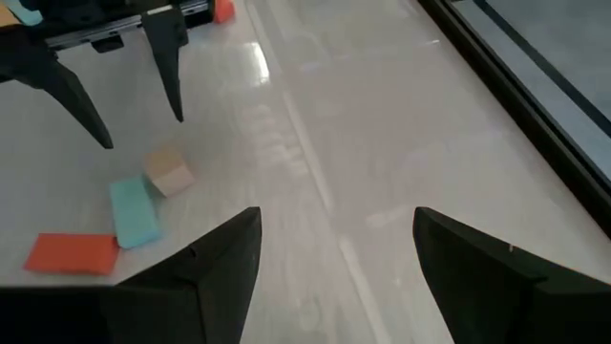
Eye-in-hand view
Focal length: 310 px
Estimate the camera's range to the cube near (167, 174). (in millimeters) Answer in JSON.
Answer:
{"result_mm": 265}
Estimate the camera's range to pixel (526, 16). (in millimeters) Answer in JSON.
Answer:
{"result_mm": 1633}
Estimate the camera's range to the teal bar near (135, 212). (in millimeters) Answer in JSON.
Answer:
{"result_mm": 263}
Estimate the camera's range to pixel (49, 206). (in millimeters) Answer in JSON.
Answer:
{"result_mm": 281}
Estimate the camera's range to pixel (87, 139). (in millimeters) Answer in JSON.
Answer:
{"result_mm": 318}
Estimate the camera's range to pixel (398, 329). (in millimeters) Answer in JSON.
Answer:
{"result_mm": 236}
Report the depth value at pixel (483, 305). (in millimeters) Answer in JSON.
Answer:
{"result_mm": 70}
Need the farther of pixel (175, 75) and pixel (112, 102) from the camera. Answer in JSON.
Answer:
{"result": "pixel (112, 102)"}
